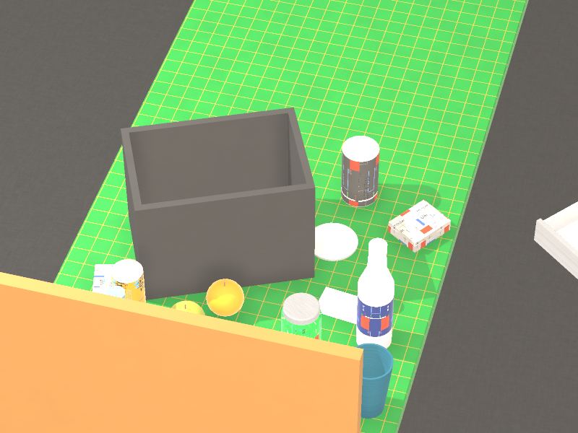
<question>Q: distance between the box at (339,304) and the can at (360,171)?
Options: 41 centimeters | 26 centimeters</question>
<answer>26 centimeters</answer>
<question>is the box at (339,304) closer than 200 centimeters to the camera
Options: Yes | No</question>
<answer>No</answer>
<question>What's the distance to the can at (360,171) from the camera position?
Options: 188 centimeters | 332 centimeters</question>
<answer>332 centimeters</answer>
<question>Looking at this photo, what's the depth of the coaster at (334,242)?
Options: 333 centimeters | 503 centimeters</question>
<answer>333 centimeters</answer>
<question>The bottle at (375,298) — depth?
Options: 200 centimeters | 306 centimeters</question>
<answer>306 centimeters</answer>
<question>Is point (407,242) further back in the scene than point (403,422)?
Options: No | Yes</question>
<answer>No</answer>
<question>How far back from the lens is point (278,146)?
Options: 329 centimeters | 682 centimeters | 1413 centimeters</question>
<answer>329 centimeters</answer>
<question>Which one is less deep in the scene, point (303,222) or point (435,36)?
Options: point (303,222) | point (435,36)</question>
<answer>point (303,222)</answer>
